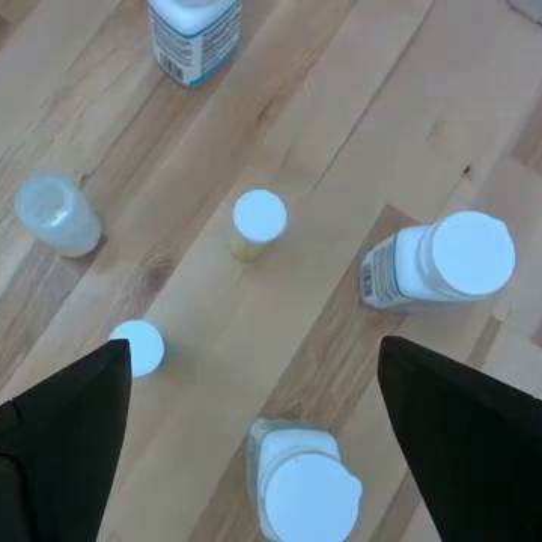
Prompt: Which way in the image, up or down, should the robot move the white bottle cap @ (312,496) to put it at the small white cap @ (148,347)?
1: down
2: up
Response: 2

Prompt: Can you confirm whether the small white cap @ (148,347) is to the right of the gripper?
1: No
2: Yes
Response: 1

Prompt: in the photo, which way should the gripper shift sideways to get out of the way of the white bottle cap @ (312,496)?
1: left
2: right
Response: 1

